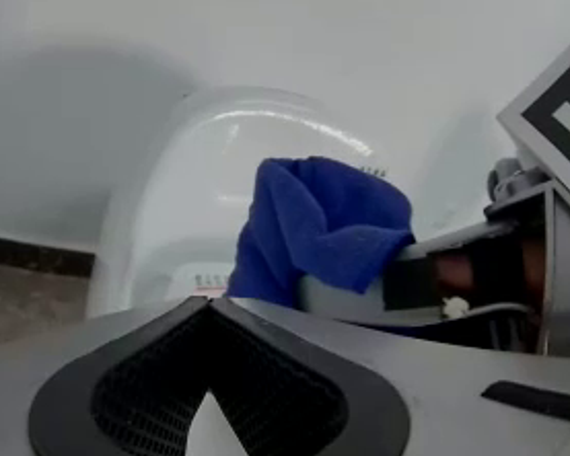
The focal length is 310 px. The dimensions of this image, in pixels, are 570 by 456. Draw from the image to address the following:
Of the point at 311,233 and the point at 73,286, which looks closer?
the point at 311,233

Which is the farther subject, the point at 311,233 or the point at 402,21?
the point at 402,21

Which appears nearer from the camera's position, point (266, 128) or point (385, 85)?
point (266, 128)

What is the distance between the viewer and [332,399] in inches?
2.82

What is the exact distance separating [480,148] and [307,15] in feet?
2.76

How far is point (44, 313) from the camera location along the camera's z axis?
60.0cm

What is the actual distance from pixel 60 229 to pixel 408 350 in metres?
0.78

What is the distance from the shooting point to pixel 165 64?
502mm

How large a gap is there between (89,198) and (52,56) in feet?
1.07

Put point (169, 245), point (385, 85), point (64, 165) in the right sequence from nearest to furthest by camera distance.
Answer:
point (169, 245) < point (64, 165) < point (385, 85)

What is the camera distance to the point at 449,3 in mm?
670

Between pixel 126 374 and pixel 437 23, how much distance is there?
943 mm

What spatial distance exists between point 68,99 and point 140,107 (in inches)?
5.81

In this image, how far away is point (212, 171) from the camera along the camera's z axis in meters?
0.31

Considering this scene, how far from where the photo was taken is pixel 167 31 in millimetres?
466

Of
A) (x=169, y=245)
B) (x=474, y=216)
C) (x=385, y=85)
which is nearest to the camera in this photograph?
(x=169, y=245)

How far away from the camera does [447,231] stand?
1279 millimetres

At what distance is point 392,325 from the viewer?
0.14m

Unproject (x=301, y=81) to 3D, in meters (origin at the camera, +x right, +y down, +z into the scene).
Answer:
(0.047, -0.319, 0.643)

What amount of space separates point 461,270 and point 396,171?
34.35 inches

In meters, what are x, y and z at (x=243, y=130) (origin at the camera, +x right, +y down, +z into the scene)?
(-0.041, -0.103, 0.317)

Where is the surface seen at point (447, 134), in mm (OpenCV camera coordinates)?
(520, -267, 942)

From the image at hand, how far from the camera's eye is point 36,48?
1.234 feet
